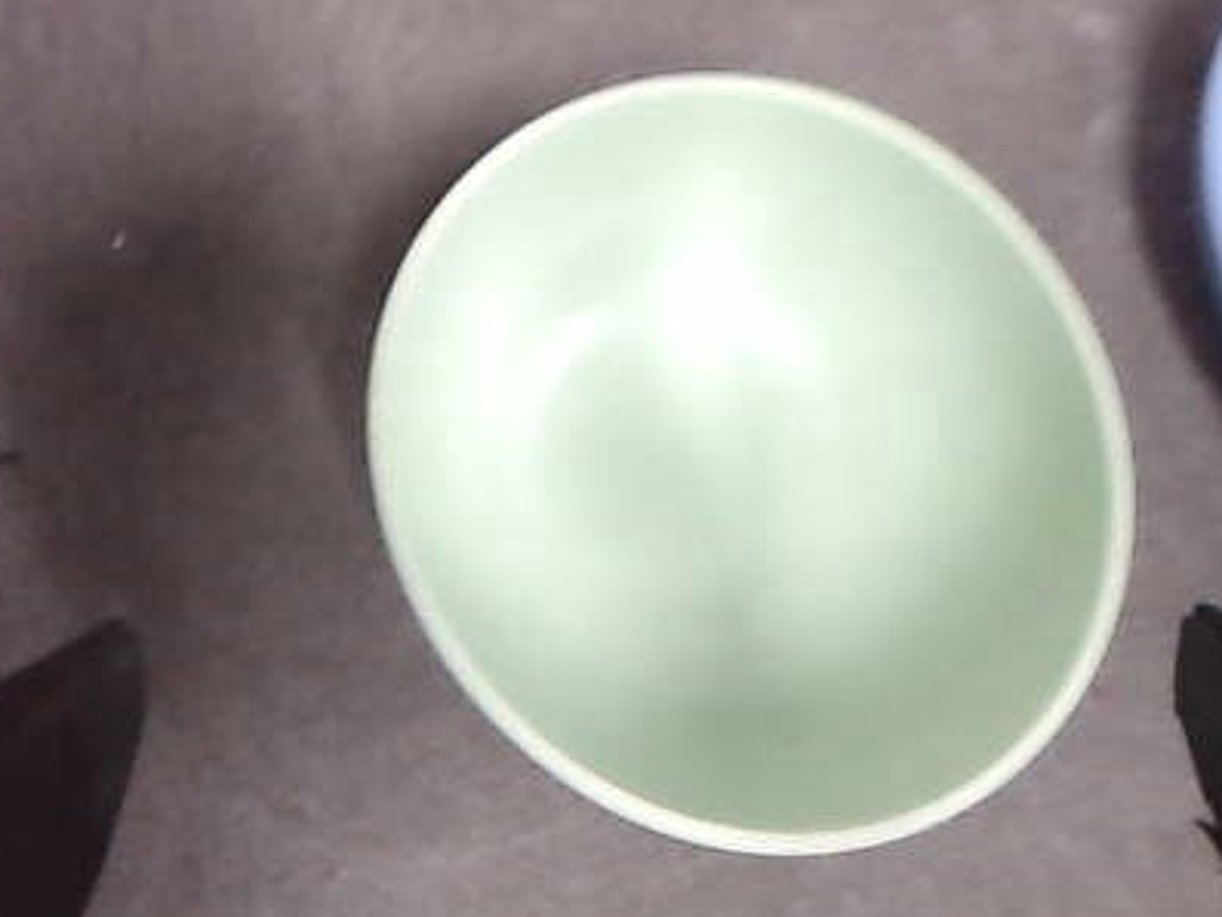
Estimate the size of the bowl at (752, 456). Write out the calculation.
True span ≈ 13.9 cm
Edge pixels: (749, 78), (749, 853)
Span in pixels = 853 - 78 = 775 px
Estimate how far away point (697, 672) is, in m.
0.273
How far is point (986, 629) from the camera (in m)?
0.263
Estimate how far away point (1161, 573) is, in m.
0.315
